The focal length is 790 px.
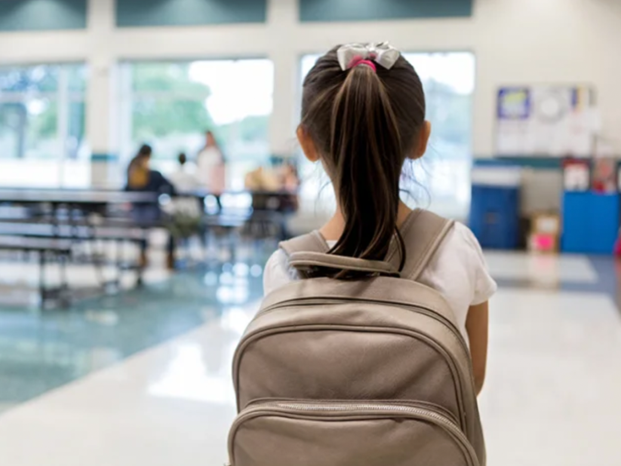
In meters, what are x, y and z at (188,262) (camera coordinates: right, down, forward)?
(-1.14, 0.28, 7.38)

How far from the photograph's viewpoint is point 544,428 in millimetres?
2559

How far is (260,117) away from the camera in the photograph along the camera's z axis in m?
11.6

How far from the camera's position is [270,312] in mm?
1026

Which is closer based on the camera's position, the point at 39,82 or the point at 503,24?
the point at 503,24

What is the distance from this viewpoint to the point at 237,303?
5027 mm

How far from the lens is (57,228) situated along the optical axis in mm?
6070

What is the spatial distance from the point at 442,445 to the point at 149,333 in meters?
3.27

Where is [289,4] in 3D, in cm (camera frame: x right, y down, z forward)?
(-30, -320, 1106)

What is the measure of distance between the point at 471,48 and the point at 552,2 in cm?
116

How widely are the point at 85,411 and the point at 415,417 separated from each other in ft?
6.48

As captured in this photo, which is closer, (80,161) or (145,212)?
(145,212)

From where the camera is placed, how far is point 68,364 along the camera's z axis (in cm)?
337

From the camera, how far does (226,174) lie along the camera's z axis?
38.0ft

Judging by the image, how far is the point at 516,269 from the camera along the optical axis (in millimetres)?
7379

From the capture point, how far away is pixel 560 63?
33.6 ft

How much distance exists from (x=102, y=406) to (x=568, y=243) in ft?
25.9

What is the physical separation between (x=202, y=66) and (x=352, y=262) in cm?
1114

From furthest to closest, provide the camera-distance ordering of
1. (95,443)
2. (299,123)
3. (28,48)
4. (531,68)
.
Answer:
(28,48), (531,68), (95,443), (299,123)

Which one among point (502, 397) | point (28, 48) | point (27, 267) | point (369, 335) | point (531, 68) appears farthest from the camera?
point (28, 48)

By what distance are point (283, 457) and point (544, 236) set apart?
908cm

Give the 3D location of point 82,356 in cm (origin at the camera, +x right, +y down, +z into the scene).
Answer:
(-101, 55, 351)

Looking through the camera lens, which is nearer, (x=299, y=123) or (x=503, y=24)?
(x=299, y=123)
